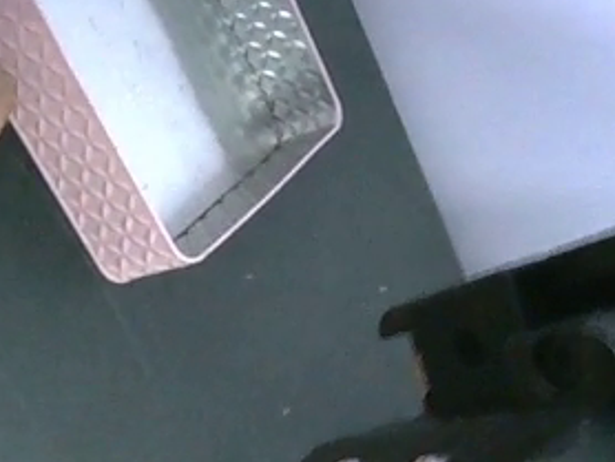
what depth is the spot at pixel [423, 261] at
Answer:
65.7 cm
Tell me if the spot at pixel [494, 29] is beyond 40 cm from the camera. (Y/N)
Answer:
Y
Which is at a greater distance from the camera, the spot at pixel [554, 180] or the spot at pixel [182, 14]?
Answer:
the spot at pixel [554, 180]
I need to know: is the spot at pixel [483, 153] nearer the camera than the spot at pixel [304, 317] is? (Y/N)
Answer:
N
